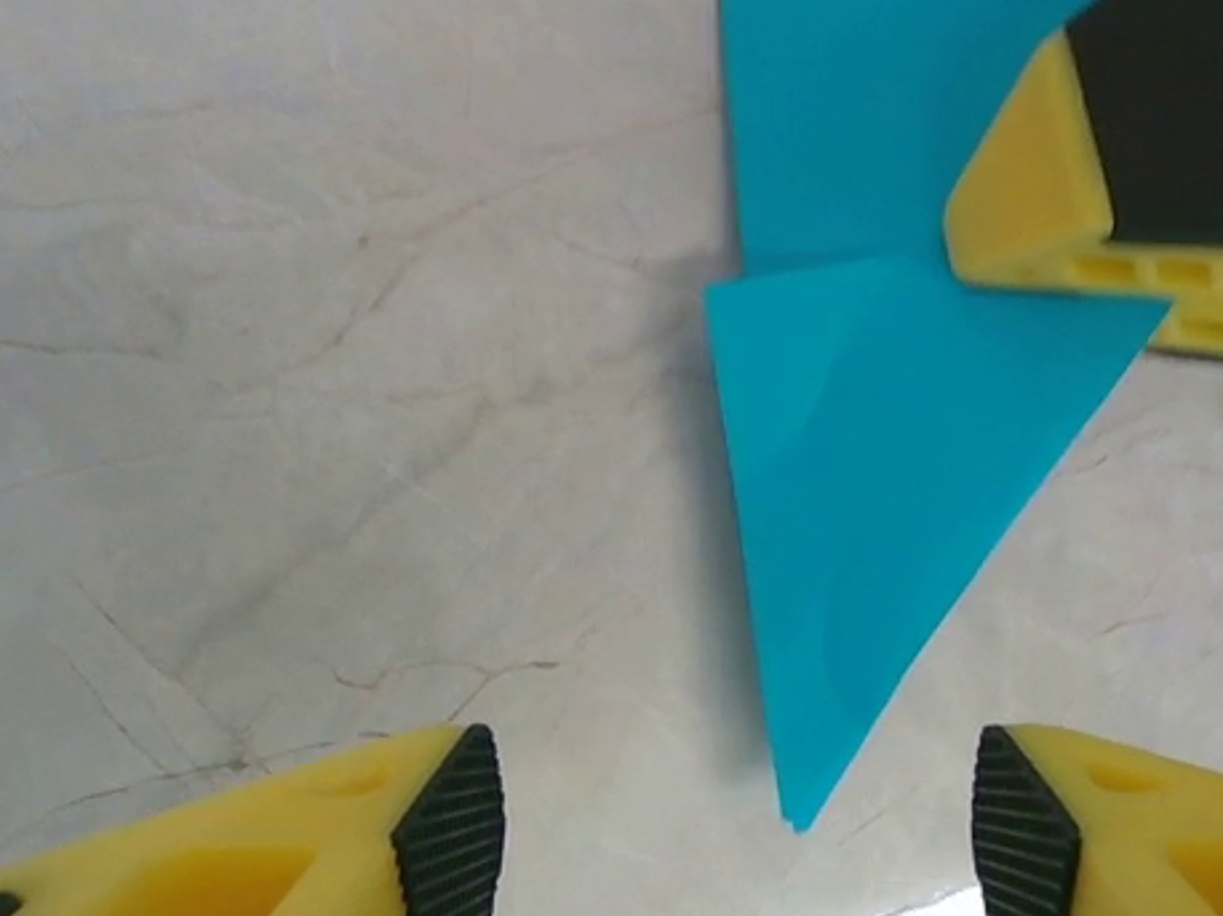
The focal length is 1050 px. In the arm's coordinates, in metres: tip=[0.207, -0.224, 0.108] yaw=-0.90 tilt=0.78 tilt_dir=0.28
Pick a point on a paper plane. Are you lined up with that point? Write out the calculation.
Paper plane: pixel (877, 460)
Going straight down, the gripper lands at: (536, 718)
Error right in the picture ≈ 0.053 m
Error up in the picture ≈ 0.044 m
Picture right, in the arm's axes = (cos(yaw), sin(yaw)) = (cos(-0.90), sin(-0.90)) = (0.622, -0.783)
Picture up, in the arm's axes = (-sin(yaw), cos(yaw)) = (0.783, 0.622)
Move = error right × picture right + error up × picture up = 0.053 × (0.622, -0.783) + 0.044 × (0.783, 0.622) = (0.067, -0.014) m
Target = tip + move = (0.207, -0.224) + (0.067, -0.014) = (0.274, -0.238) m
Distance to move = √(0.067² + (-0.014)²) = 0.068 m
Lined up (within 0.02 m)? 0.068 ≥ 0.02, so no
